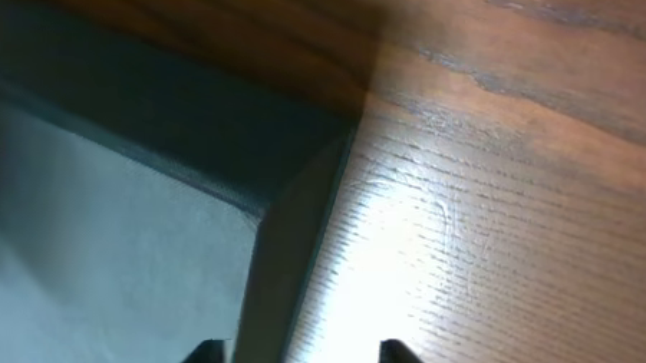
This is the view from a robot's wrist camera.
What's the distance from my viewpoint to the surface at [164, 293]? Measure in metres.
The depth is 0.149 metres.
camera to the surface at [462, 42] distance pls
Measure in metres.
0.165 metres, roughly.
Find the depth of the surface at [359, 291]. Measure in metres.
Depth: 0.223 metres.
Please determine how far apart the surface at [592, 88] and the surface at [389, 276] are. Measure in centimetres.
I get 10.9 centimetres.
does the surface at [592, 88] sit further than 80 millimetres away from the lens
yep
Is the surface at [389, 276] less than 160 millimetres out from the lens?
nope
